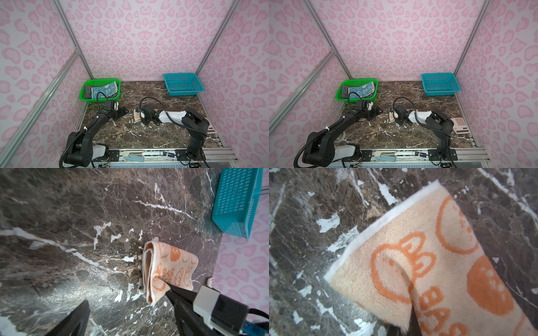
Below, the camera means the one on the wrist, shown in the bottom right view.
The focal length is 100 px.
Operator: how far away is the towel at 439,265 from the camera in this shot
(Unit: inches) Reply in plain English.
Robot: 3.7 in, roughly.
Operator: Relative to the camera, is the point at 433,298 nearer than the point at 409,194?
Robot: Yes
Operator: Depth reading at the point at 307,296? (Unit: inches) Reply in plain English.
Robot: It's roughly 3.9 in from the lens.
